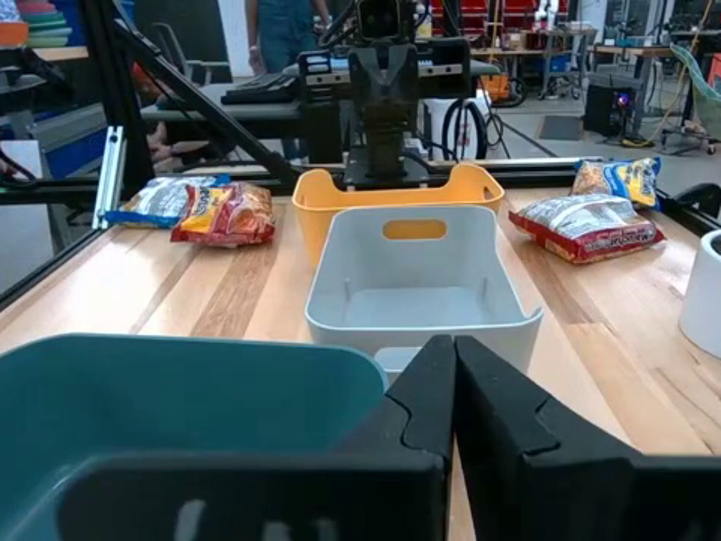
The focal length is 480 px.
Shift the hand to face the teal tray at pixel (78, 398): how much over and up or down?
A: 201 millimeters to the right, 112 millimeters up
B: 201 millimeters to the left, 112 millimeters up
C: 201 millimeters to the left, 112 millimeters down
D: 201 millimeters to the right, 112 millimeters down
C
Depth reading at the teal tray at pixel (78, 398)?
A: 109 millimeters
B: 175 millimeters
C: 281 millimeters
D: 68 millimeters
C
